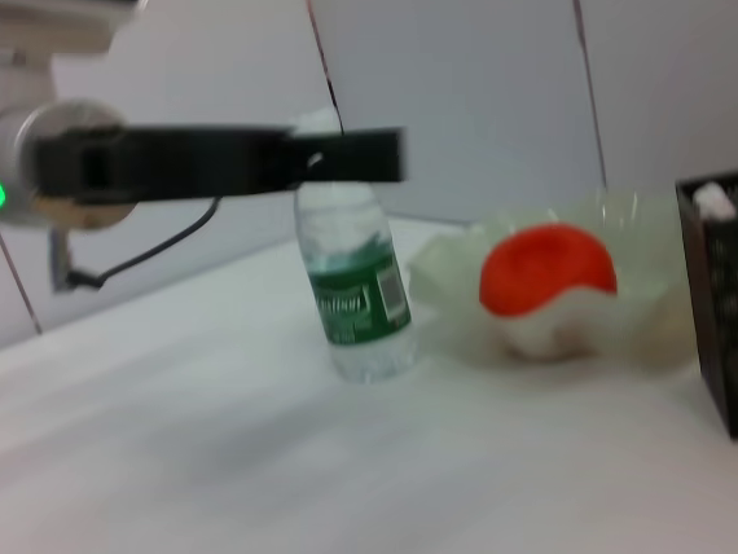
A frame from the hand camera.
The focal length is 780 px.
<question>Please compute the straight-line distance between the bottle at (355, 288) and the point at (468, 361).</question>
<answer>90 mm</answer>
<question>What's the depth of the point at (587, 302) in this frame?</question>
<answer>427 mm</answer>
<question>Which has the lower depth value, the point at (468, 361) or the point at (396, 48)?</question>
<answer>the point at (468, 361)</answer>
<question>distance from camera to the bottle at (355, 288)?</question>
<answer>492 mm</answer>
